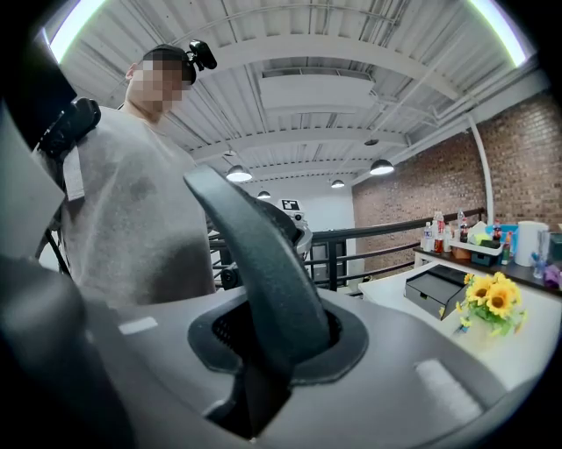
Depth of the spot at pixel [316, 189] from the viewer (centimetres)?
About 593.9 centimetres.
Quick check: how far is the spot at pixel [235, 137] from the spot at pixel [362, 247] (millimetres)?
About 6580 millimetres, straight-line.
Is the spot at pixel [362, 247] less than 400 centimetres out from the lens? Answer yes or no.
No.
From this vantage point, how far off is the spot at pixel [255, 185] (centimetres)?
About 606.4 centimetres from the camera.
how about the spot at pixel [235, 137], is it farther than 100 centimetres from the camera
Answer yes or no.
Yes.
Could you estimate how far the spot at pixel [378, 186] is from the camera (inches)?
It's roughly 162.3 inches from the lens.
